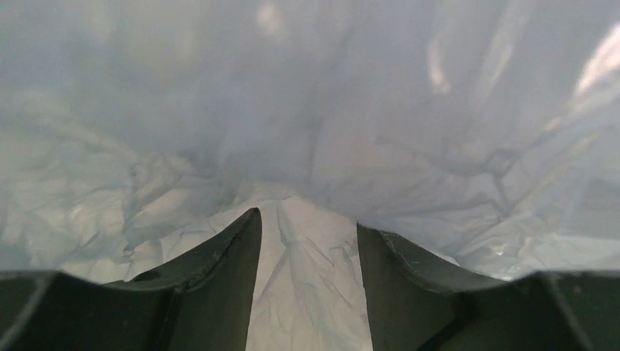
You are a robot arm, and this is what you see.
The depth of pixel column 221, row 333 is 8 centimeters.
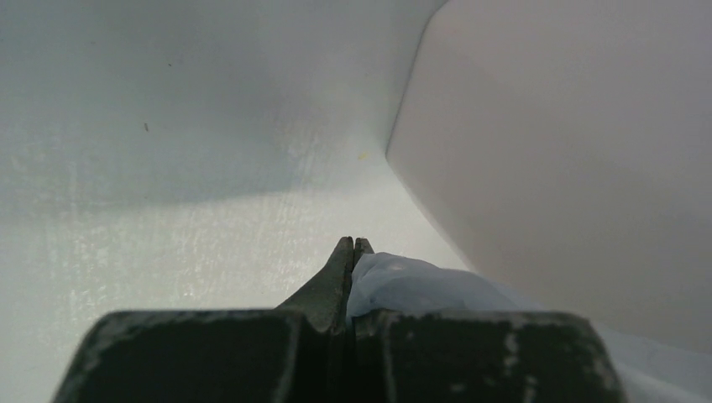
The depth of pixel column 628, row 226 is 9 centimeters.
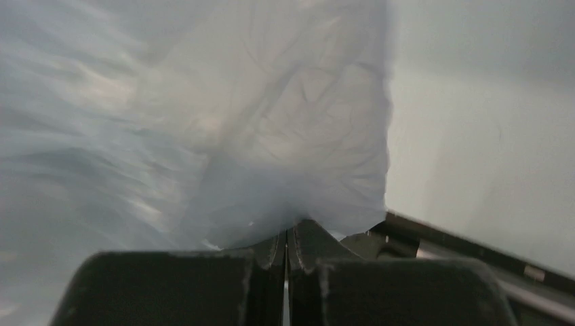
The depth of pixel column 438, row 132 is 26 centimeters.
